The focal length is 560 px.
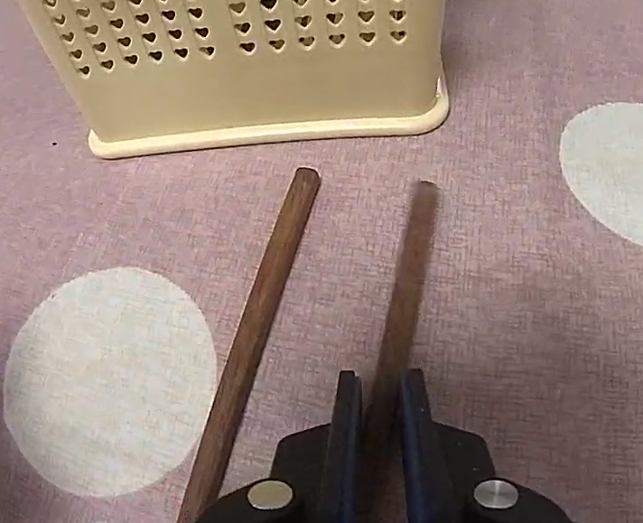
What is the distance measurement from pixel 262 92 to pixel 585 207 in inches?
4.23

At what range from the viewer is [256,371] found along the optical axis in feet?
0.46

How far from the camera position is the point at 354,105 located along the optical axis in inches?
6.87

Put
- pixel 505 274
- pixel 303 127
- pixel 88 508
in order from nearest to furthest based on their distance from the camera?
1. pixel 88 508
2. pixel 505 274
3. pixel 303 127

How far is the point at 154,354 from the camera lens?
0.483 feet

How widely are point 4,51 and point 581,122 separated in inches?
11.85

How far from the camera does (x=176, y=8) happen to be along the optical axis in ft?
0.47

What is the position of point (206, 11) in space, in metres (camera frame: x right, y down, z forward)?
(-0.034, -0.071, 0.145)

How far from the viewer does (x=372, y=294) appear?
14.9 centimetres

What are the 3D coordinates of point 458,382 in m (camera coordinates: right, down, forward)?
(0.033, 0.030, 0.131)

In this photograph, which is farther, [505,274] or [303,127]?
[303,127]

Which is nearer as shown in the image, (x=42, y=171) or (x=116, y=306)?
(x=116, y=306)

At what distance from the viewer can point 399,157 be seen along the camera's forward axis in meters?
0.17

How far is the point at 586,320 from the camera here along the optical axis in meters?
0.13

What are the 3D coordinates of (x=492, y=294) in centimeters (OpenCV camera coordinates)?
(4.5, 0.9, 14.3)

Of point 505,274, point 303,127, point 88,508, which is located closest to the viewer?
point 88,508

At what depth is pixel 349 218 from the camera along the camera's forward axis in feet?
0.54

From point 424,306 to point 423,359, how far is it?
1.5cm

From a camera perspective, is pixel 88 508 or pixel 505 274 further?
pixel 505 274

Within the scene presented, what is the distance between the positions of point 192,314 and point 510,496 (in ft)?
0.34

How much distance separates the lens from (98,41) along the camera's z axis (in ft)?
0.51

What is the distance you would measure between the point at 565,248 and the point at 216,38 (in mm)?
119

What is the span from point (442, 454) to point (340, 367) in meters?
0.05
